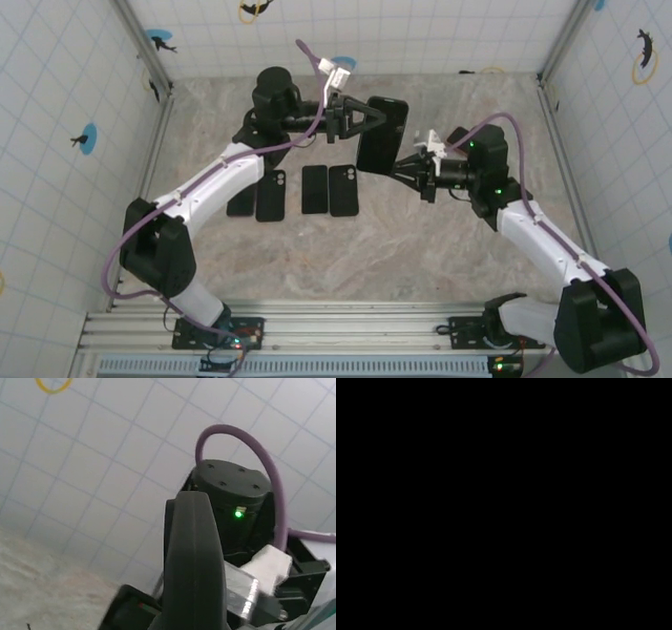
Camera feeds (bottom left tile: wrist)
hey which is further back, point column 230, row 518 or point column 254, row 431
Point column 254, row 431.

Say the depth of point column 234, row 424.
~633 mm.

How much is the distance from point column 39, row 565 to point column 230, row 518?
~477 mm.

